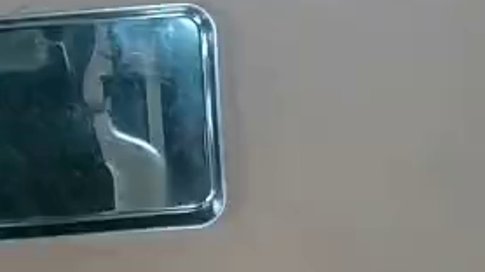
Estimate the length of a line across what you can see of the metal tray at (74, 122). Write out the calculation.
True size ≈ 20.3 cm
Opposite edges: (62, 13), (79, 232)
Size in pixels = sqrt((79 - 62)^2 + (232 - 13)^2) = 220 px
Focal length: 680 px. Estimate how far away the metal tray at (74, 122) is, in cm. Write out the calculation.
Depth = focal length * true size / size in pixels = 680 * 20.3 / 220 = 62.7 cm
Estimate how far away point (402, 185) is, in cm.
63.2
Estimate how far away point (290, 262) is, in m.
0.639
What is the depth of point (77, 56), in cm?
60.2
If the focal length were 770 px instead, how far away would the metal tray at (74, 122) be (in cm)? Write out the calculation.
Depth = focal length * true size / size in pixels = 770 * 20.3 / 220 = 71.0 cm
